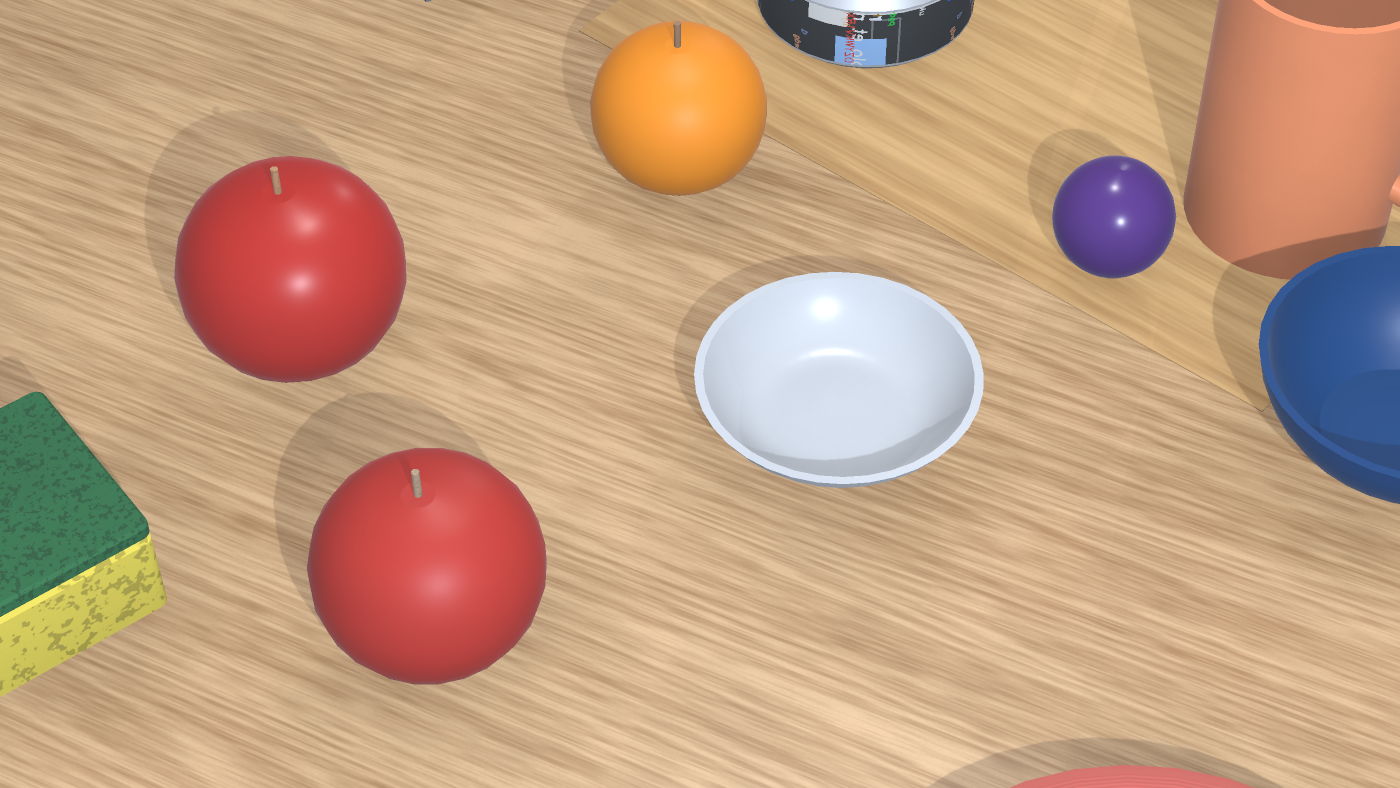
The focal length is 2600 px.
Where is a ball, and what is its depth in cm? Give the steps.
Location: (1114, 216)
Edge pixels: (1052, 216), (1175, 216)
Apparent span = 1175 - 1052 = 123 px
True span ≈ 4.2 cm
Distance from the camera = focal length × true span / apparent span = 2600 × 4.2 / 123 = 88.8 cm
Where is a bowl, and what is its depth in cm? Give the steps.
Location: (838, 379)
Edge pixels: (695, 380), (982, 380)
Apparent span = 982 - 695 = 287 px
True span ≈ 9.5 cm
Distance from the camera = focal length × true span / apparent span = 2600 × 9.5 / 287 = 86.1 cm
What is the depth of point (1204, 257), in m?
0.927
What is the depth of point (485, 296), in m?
0.917
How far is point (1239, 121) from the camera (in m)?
0.883
